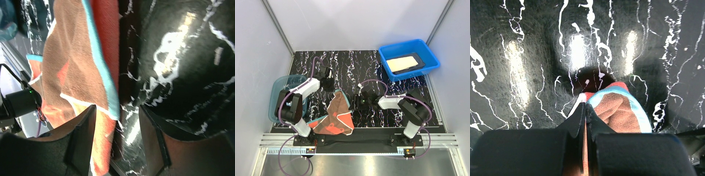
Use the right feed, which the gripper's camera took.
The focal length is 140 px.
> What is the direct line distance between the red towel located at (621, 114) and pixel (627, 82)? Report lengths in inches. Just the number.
1.9
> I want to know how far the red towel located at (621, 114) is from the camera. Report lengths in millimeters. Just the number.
192
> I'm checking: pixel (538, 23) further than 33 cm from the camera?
No.
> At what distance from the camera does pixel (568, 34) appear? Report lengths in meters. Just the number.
0.160
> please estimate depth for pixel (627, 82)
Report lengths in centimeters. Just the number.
20.7
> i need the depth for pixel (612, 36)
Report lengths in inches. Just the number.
6.9
